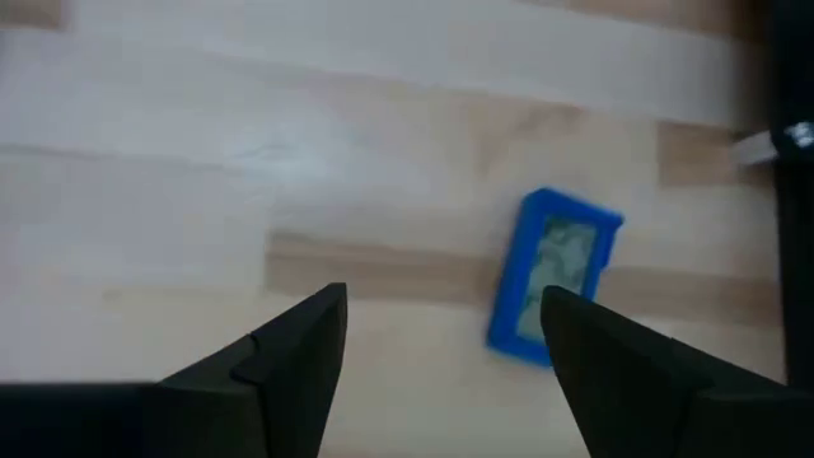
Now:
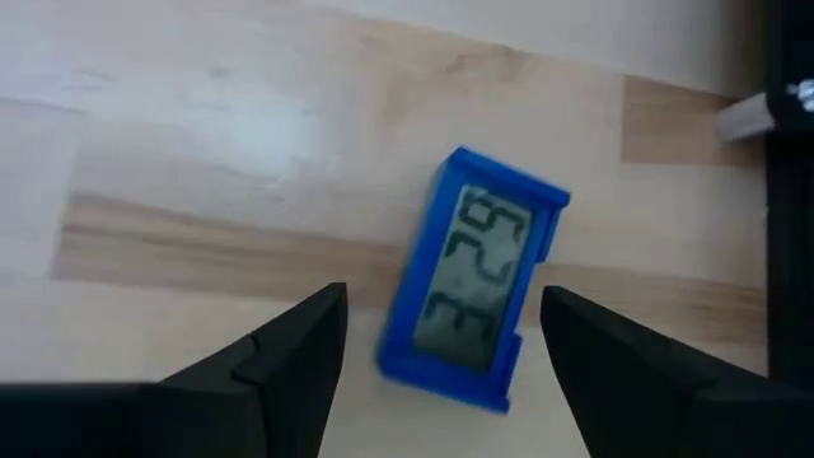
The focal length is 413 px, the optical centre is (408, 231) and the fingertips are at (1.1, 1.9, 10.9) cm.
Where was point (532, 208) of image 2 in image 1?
[595, 229]
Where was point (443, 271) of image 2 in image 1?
[534, 278]
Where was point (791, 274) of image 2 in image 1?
[799, 269]
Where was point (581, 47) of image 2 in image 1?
[623, 100]
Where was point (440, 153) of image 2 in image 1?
[524, 187]
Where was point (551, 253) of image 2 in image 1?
[611, 260]
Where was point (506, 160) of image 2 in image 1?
[574, 193]
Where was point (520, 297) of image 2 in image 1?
[591, 294]
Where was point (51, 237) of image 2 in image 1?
[260, 262]
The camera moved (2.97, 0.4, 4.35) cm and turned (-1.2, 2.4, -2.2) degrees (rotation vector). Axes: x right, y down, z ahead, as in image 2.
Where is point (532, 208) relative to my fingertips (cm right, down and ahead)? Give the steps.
Match in image 1: (595, 229)
Lens distortion: small
With the camera's turn undone = (595, 229) rotated by (1.2, -2.4, 2.2) degrees = (575, 227)
Parallax in x = 575 − 532 = 43 px
Pixels from centre = 575 − 408 = 167 px
Depth = (focal length × move right − pixels from centre × move ahead) ÷ parallax = (413 × 2.97 − 167 × 4.35) ÷ 43 = (1226.61 − 726.45) ÷ 43 = 500.16 ÷ 43 = 11.6 cm
Right of the camera = (x − centre x) × depth ÷ focal length = (532 − 408) × 11.6 ÷ 413 = 3.5 cm
Down from the camera = (y − centre y) × depth ÷ focal length = (208 − 231) × 11.6 ÷ 413 = -0.6 cm
From the fingertips = (right, down, depth) − fingertips = (3.5, -0.6, 11.6) − (1.1, 1.9, 10.9) = (2.4, -2.5, 0.7) cm
Between the fingers? no
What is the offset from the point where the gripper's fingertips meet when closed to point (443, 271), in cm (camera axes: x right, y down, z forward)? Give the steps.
Match in image 1: (534, 278)
Lens distortion: small
With the camera's turn undone = (534, 278) rotated by (1.2, -2.4, 2.2) degrees = (513, 273)
Parallax in x = 513 − 443 = 70 px
Pixels from centre = 513 − 408 = 105 px
Depth = (focal length × move right − pixels from centre × move ahead) ÷ parallax = (413 × 2.97 − 105 × 4.35) ÷ 70 = (1226.61 − 456.75) ÷ 70 = 769.86 ÷ 70 = 11.0 cm
Right of the camera = (x − centre x) × depth ÷ focal length = (443 − 408) × 11.0 ÷ 413 = 0.9 cm
Down from the camera = (y − centre y) × depth ÷ focal length = (271 − 231) × 11.0 ÷ 413 = 1.1 cm
From the fingertips = (right, down, depth) − fingertips = (0.9, 1.1, 11.0) − (1.1, 1.9, 10.9) = (-0.2, -0.8, 0.1) cm
Between the fingers? yes
